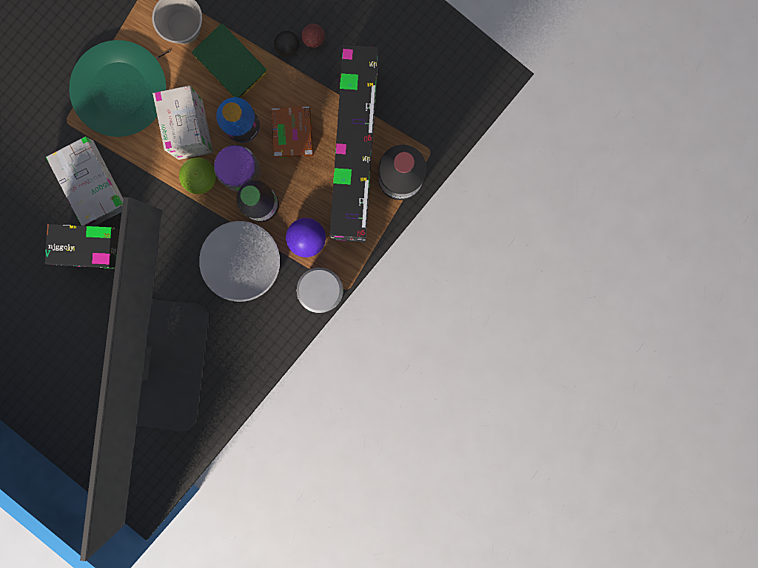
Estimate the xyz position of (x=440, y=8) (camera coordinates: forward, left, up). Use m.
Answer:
(2.456, -0.104, 0.471)

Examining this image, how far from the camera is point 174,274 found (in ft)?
8.043

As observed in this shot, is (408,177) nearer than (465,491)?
Yes

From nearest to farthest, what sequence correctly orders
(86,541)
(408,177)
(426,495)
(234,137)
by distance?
(86,541) < (408,177) < (234,137) < (426,495)

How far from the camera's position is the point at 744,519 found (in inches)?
123.78

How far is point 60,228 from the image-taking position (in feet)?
7.497

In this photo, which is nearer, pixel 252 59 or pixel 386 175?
pixel 386 175

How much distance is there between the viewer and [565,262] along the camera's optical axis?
10.320 ft

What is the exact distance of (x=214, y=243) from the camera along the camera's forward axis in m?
2.436

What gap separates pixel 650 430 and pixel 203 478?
0.982m

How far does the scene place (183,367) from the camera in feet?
8.007

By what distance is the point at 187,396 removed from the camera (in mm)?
2440

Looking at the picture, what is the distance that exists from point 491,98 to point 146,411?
31.21 inches

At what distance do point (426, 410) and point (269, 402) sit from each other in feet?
1.120

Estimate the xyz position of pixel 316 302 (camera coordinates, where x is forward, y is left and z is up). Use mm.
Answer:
(2341, 102, -30)

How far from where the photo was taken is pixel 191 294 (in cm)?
245.1

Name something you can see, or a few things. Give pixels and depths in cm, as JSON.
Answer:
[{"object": "cup", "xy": [178, 20], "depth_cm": 244.9}, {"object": "bottle", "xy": [257, 201], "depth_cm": 222.6}]

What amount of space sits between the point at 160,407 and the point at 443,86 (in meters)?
0.730
